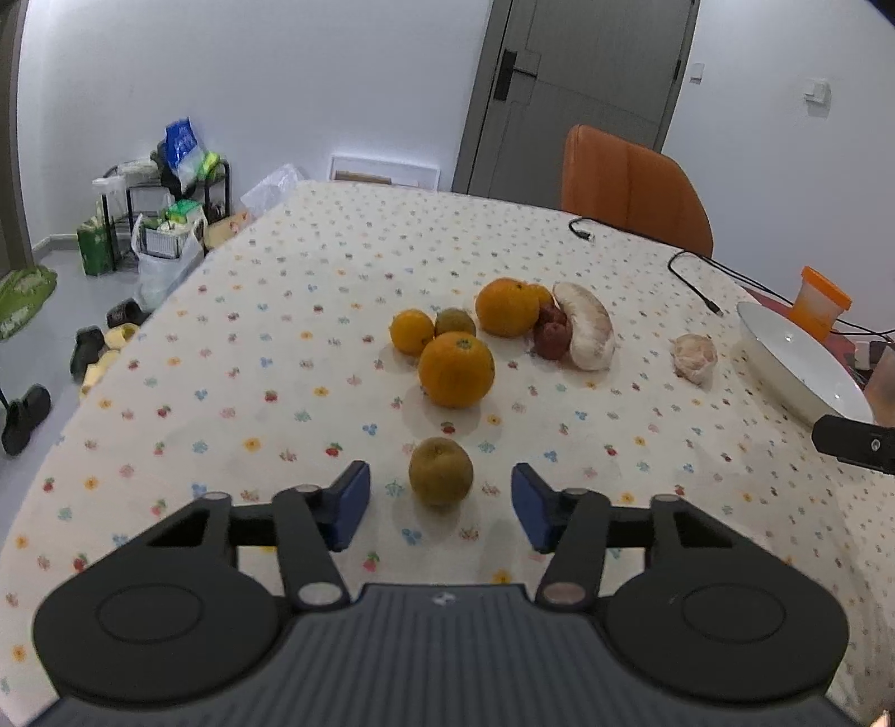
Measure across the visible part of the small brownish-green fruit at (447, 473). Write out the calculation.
Physical size ≈ 2.5 cm
Edges: (408, 473), (473, 473)
Size in the image = 473 − 408 = 65 px
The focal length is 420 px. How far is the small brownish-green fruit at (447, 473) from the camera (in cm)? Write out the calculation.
Distance from the camera = focal length × physical size ÷ size in the image = 420 × 2.5 ÷ 65 = 16.2 cm
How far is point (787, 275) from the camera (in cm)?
87.0
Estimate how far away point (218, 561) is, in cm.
6.2
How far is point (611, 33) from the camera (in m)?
1.180
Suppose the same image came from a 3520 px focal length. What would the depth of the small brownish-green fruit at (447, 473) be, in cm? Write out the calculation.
Distance from the camera = focal length × physical size ÷ size in the image = 3520 × 2.5 ÷ 65 = 135.4 cm
